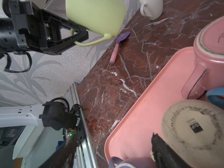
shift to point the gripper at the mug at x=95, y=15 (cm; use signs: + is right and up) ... -2.9, 11.5
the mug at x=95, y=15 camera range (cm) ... 17.6
